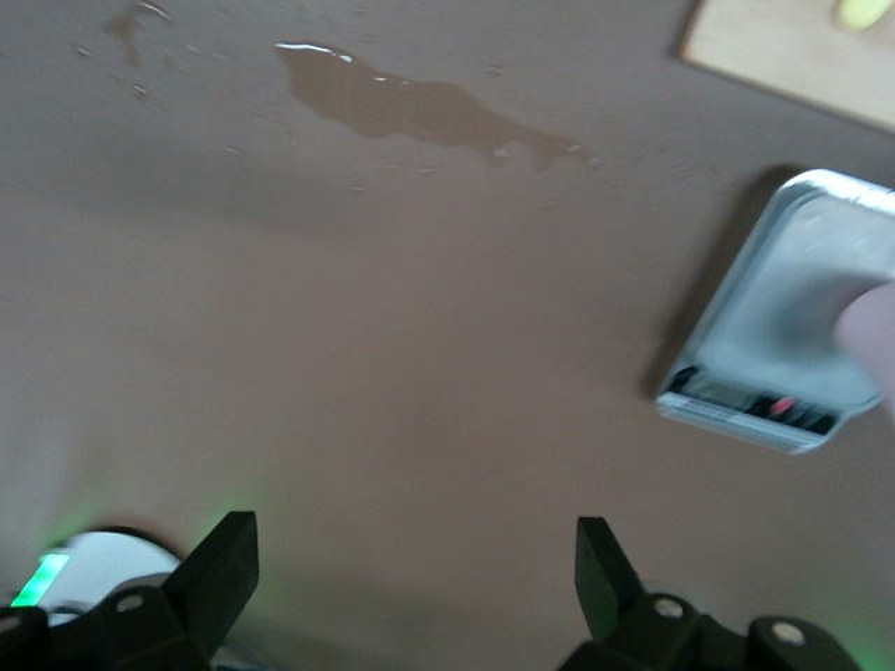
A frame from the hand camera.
| the stain at (378, 104) L/R of the jaws | left |
| the stain at (378, 104) along-axis offset from the fingertips | 21.9 centimeters |
